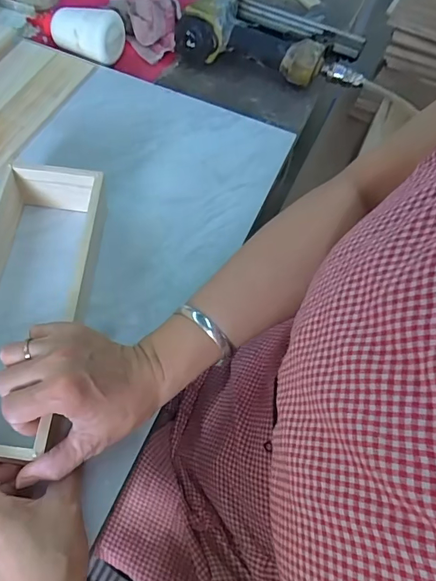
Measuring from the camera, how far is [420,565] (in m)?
0.145

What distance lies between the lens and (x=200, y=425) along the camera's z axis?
42.8cm

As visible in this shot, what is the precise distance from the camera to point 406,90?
3.101 ft

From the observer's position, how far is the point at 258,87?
0.633 metres

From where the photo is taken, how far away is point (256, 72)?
636mm

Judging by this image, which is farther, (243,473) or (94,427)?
(243,473)

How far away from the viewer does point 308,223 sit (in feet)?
1.107

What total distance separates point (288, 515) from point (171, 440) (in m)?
0.252

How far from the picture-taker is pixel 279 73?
0.632 metres

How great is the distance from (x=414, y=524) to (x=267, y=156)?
46.6 centimetres

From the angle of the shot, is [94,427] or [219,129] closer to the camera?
[94,427]

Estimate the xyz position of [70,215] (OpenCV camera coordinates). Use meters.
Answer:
(-0.168, -0.082, 0.465)

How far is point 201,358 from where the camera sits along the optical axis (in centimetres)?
32.9

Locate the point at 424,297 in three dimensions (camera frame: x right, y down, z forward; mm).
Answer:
(75, 4, 178)

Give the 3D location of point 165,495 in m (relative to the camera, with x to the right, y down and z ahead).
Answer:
(-0.050, 0.189, 0.381)

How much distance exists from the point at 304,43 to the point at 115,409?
0.535m

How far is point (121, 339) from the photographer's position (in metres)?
0.402

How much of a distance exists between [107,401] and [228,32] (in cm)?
53.4

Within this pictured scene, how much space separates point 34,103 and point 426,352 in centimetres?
54.5

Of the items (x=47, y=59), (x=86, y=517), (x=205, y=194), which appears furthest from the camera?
(x=47, y=59)

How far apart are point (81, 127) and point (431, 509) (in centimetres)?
51.7

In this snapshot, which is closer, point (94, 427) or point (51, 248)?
point (94, 427)

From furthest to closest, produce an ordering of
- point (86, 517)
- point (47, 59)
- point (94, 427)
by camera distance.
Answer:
point (47, 59) → point (86, 517) → point (94, 427)
